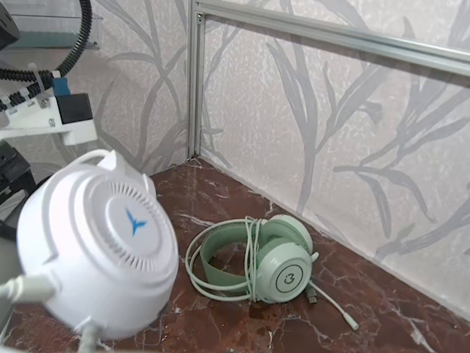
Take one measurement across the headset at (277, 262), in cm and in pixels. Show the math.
True size ≈ 14.7 cm
Opposite edges: (269, 302), (288, 214)
Apparent size = √((288 - 269)² + (302 - 214)²) = 90 px
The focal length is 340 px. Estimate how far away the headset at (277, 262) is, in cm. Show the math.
Distance = focal length × true size / apparent size = 340 × 14.7 / 90 = 55.5 cm
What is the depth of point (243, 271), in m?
0.645
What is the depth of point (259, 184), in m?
0.920
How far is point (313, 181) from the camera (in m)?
0.796
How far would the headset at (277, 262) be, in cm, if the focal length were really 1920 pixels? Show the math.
Distance = focal length × true size / apparent size = 1920 × 14.7 / 90 = 313.6 cm
